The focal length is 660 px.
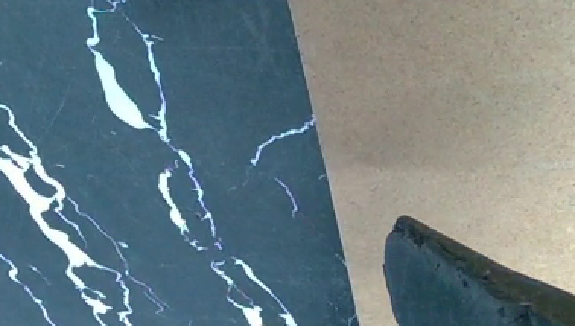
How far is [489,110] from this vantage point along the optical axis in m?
0.161

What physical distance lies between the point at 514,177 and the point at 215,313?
11.8 centimetres

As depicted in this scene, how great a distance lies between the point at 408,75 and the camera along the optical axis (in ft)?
0.519

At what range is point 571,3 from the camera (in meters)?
0.140

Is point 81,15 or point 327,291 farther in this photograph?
point 327,291

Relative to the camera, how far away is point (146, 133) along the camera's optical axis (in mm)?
187

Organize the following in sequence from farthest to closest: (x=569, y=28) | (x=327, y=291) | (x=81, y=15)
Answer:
(x=327, y=291) → (x=81, y=15) → (x=569, y=28)

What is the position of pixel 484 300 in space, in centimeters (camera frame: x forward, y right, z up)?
(10.3, 2.9, -2.0)

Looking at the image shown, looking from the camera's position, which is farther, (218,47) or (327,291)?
(327,291)

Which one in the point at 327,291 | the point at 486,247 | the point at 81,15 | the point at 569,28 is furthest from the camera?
the point at 327,291

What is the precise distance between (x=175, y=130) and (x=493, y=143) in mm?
83

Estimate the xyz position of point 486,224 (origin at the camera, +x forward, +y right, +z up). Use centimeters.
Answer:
(18.5, 5.2, -1.6)

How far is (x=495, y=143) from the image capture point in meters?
0.167

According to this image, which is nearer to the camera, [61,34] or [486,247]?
[61,34]

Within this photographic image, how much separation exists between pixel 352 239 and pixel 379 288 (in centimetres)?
2.3

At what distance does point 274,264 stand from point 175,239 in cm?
3.3

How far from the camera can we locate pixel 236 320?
24.0 cm

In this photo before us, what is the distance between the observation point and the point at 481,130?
165 millimetres

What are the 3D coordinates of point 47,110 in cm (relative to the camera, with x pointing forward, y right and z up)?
(18.9, -7.2, 1.6)

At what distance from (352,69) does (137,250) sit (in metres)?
0.107

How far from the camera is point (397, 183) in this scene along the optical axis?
0.181 m

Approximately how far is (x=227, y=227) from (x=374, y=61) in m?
0.077

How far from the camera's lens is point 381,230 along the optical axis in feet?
0.638
